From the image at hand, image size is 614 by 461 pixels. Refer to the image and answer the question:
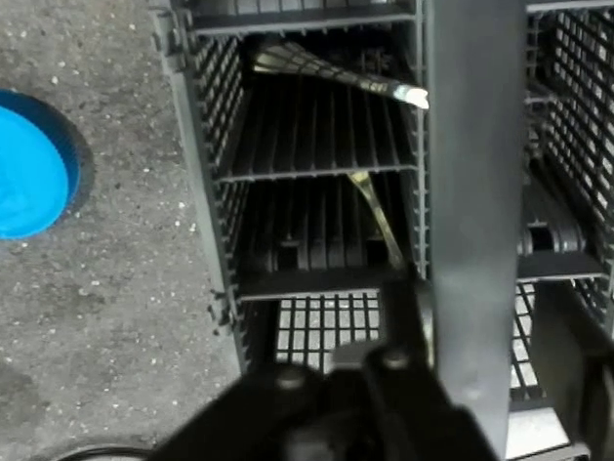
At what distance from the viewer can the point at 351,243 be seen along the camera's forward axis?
11.10 inches

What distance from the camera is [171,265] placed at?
1.282 ft

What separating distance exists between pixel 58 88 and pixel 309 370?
0.267 metres

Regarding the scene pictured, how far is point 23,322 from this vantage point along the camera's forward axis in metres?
0.414

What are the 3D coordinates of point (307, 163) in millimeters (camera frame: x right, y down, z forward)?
(1, -22, 242)

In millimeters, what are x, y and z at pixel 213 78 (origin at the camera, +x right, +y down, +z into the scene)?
(-32, -51, 246)

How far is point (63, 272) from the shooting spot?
0.396m

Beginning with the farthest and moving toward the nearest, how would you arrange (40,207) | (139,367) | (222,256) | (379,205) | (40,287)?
(139,367)
(40,287)
(40,207)
(379,205)
(222,256)

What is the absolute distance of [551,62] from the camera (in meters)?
0.299

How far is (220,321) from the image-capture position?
0.849 feet

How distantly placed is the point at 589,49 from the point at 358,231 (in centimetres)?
10.9

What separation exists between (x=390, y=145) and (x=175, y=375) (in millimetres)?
241

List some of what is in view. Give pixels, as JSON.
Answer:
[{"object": "tall arched handle", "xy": [474, 109]}]

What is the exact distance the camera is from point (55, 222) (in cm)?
36.1

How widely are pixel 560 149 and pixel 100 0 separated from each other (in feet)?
0.692

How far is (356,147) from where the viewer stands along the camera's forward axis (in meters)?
0.248

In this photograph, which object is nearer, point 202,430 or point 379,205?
point 202,430
